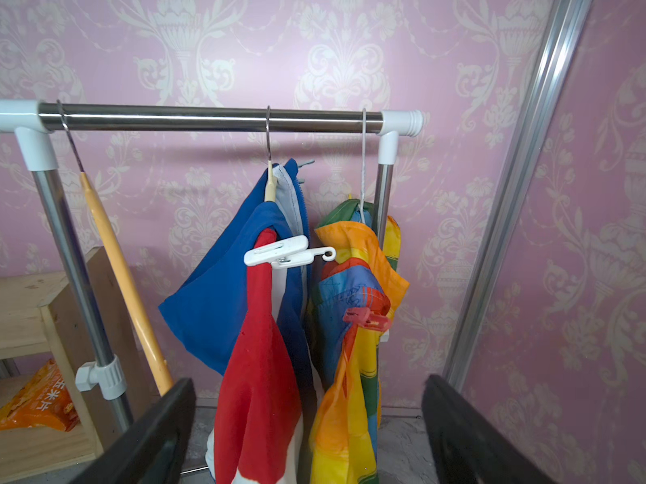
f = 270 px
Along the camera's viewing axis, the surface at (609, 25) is 39.1 cm out.
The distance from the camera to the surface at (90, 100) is 46.8 cm.
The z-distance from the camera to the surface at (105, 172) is 51.9 cm.
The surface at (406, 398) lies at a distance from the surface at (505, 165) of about 60.3 cm.
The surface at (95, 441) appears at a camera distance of 40.7 cm.
